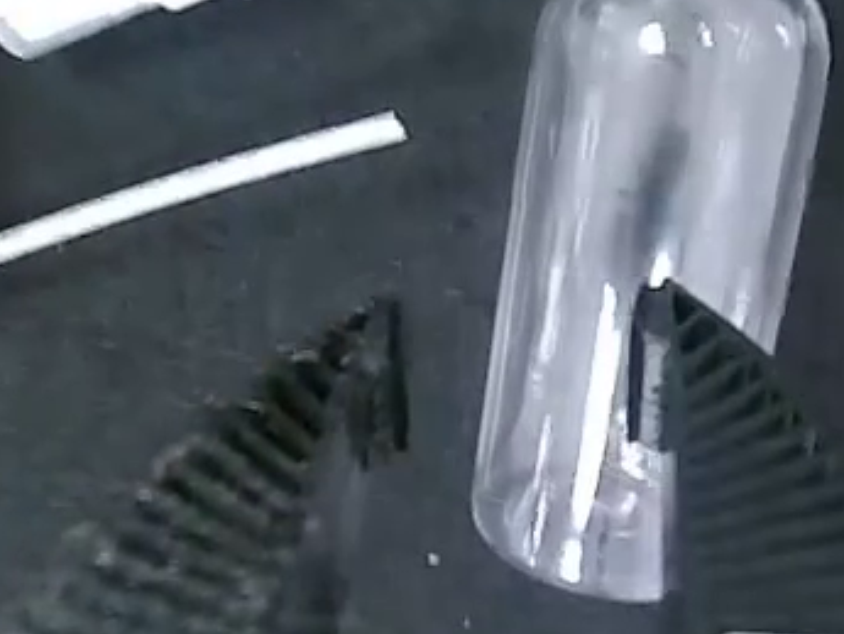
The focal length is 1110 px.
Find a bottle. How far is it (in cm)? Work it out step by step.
Position in the image: (678, 77)
Edge pixels: (515, 184), (795, 229)
Size in pixels = √((795 − 515)² + (229 − 184)²) = 284 px
True size ≈ 4.2 cm
Depth = focal length × true size ÷ size in pixels = 1110 × 4.2 ÷ 284 = 16.4 cm
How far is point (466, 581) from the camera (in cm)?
20.4
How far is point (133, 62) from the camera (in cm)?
18.3
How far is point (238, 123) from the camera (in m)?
0.185
